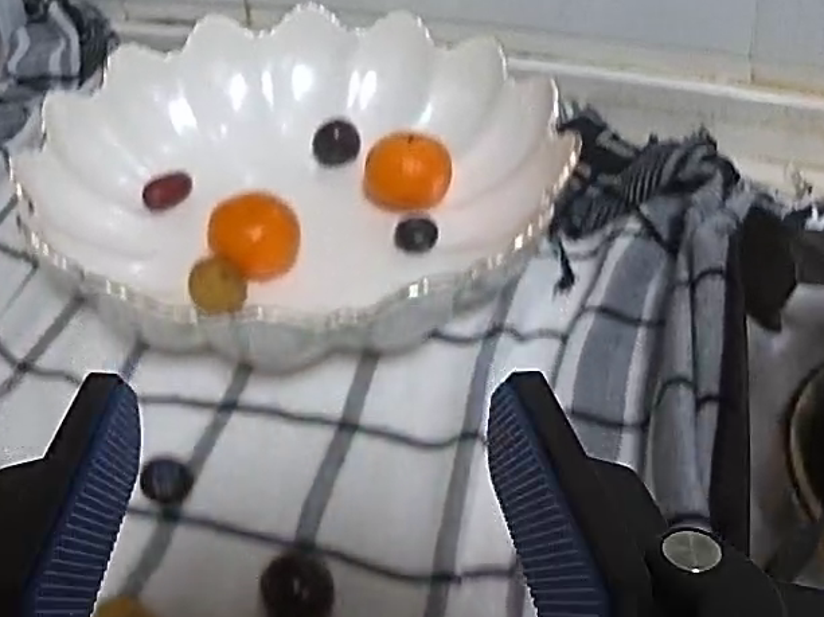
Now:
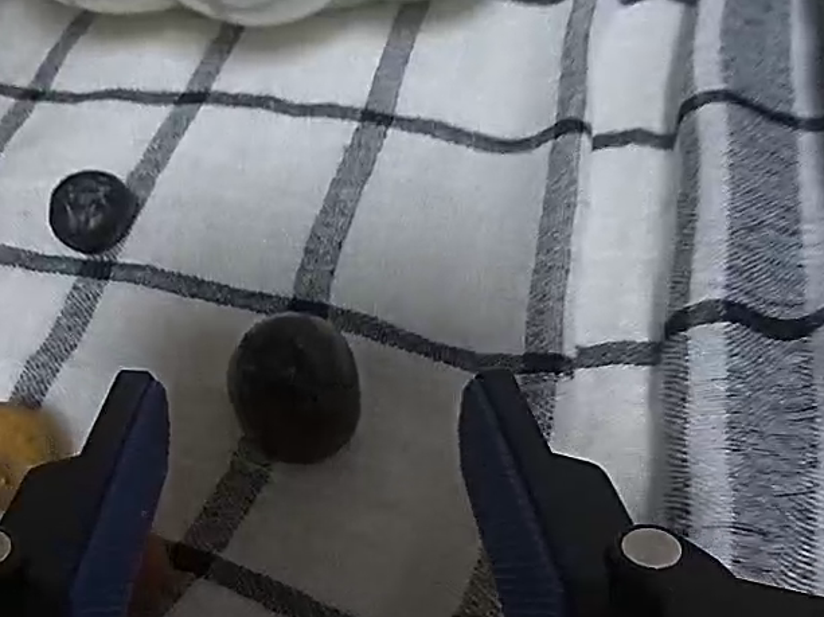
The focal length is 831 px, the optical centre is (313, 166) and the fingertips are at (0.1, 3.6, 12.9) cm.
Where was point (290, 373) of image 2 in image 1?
[294, 582]
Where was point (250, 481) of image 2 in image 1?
out of view
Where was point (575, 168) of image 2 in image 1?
[470, 462]
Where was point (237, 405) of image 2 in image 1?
[264, 598]
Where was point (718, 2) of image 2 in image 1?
[580, 343]
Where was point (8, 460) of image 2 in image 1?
out of view
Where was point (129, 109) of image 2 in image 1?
[185, 411]
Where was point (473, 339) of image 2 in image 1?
[403, 563]
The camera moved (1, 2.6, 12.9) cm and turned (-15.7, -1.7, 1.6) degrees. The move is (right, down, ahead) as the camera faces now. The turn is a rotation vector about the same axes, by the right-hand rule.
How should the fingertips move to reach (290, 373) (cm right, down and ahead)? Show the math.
Same point in image 1: (294, 582)
Lens distortion: too large to triangulate
Depth by eye ≈ 15.1 cm
Right of the camera = (x − centre x) × depth / focal length = (290 − 313) × 15.1 / 831 = -0.4 cm
Down from the camera = (y − centre y) × depth / focal length = (373 − 166) × 15.1 / 831 = 3.8 cm
From the fingertips = (right, down, depth) − fingertips = (-0.4, 3.8, 15.1) − (0.1, 3.6, 12.9) = (-0.5, 0.2, 2.2) cm
If I closed now, would that point be between the fingertips? no
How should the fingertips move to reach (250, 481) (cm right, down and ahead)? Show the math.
Same point in image 1: out of view, so can't triangulate
Depth by eye ≈ 15.8 cm
Right of the camera ≈ -1.3 cm
Down from the camera ≈ 6.3 cm
From the fingertips = (right, down, depth) − fingertips = (-1.3, 6.3, 15.8) − (0.1, 3.6, 12.9) = (-1.4, 2.7, 2.9) cm
If I closed now, would that point be between the fingertips? no
